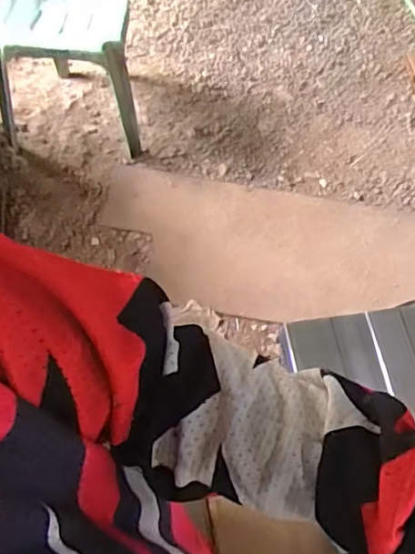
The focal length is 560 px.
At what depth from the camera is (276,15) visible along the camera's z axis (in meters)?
2.235

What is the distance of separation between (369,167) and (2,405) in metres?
1.821

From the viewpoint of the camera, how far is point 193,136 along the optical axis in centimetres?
193.6

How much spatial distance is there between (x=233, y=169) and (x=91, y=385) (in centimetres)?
162.7

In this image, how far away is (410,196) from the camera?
1.828 meters

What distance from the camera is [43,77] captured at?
6.695 ft

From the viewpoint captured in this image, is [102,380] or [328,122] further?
[328,122]

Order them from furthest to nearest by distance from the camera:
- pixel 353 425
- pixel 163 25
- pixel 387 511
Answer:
pixel 163 25 > pixel 353 425 > pixel 387 511

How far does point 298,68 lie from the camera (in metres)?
2.095

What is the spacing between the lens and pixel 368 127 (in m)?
1.989

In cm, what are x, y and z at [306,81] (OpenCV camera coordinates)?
(38.1, -75.4, 206.3)

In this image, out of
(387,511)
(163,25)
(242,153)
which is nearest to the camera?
(387,511)

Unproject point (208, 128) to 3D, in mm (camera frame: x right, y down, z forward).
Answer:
(7, -534, 1951)

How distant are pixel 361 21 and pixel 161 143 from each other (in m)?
1.073

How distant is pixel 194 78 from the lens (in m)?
2.062

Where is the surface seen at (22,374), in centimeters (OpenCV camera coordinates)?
(-9.0, 4.7, 28.8)

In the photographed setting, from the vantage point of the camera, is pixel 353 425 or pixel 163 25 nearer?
pixel 353 425

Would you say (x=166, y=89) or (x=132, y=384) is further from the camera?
(x=166, y=89)

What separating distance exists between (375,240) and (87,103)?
1105 millimetres

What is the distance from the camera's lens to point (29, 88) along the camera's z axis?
1.997 m

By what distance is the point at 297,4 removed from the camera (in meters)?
2.270

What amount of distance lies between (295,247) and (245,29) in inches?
41.28

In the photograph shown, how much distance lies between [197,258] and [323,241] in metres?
0.398
